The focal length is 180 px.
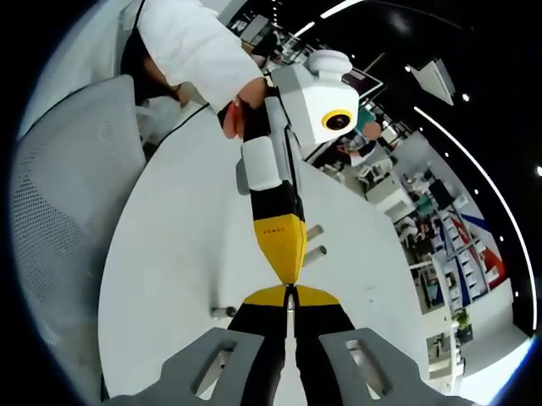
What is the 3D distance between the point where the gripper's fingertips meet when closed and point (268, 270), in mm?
178

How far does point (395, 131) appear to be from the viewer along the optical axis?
14.667 feet

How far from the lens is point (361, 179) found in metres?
3.506

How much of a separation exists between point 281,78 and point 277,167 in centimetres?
7.9

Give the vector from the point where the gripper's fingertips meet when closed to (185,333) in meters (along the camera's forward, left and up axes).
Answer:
(0.032, 0.125, -0.097)

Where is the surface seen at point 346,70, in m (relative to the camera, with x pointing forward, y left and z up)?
(0.114, -0.056, 0.117)

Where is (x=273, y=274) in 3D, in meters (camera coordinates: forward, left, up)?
(0.295, 0.016, -0.118)

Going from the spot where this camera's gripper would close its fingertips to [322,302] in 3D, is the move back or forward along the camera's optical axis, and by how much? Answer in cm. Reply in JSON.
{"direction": "back", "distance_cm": 4.2}

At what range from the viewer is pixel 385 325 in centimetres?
39.5

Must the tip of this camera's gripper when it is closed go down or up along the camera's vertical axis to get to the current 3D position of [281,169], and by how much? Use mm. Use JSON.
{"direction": "up", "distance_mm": 84}

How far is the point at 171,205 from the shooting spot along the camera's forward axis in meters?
0.249

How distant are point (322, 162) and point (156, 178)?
232.0cm

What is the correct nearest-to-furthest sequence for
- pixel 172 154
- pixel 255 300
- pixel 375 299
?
1. pixel 255 300
2. pixel 172 154
3. pixel 375 299

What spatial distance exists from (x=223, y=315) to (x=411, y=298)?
0.886 m

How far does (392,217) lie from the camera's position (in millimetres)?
3401

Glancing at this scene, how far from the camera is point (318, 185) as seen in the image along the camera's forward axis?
58.7 centimetres

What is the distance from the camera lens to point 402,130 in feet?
14.333

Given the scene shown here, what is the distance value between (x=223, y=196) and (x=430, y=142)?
630.6 centimetres

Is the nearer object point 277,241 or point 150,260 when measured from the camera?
point 277,241

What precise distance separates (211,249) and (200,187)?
0.121 meters

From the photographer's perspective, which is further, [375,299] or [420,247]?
[420,247]

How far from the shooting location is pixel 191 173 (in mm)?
307

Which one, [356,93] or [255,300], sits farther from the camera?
[356,93]

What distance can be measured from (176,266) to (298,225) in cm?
19.5

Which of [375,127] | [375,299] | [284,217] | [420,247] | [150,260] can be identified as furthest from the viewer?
[420,247]

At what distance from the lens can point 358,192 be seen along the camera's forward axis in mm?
3203

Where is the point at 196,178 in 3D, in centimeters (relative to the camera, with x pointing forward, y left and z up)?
(30.7, 16.2, 5.2)
